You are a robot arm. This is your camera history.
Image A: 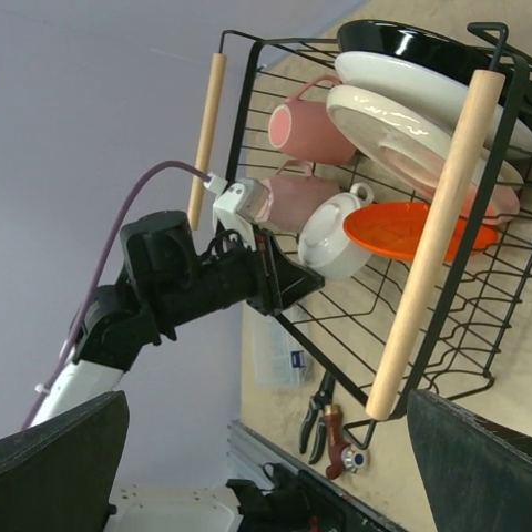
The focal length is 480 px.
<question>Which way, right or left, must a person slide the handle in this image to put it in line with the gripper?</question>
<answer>left</answer>
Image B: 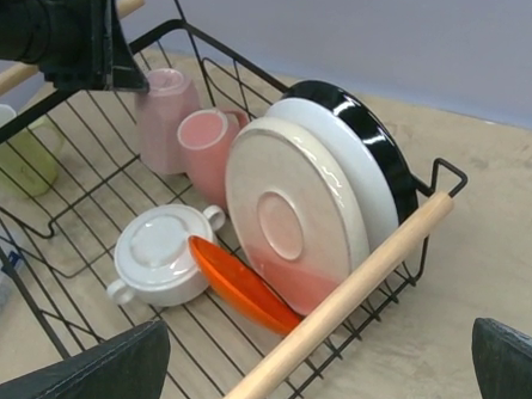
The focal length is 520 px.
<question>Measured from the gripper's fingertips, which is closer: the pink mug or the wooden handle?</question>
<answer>the wooden handle</answer>
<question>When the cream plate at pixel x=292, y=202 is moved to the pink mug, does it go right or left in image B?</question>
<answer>left</answer>
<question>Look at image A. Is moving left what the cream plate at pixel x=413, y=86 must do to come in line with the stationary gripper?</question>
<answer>yep</answer>
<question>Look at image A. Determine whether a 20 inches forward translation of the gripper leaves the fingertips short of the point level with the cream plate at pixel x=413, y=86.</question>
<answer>nope</answer>
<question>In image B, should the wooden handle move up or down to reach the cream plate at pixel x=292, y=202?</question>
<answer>up</answer>
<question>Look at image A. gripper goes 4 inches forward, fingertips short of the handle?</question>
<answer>yep</answer>
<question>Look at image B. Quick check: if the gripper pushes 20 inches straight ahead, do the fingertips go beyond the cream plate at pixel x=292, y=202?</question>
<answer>yep</answer>
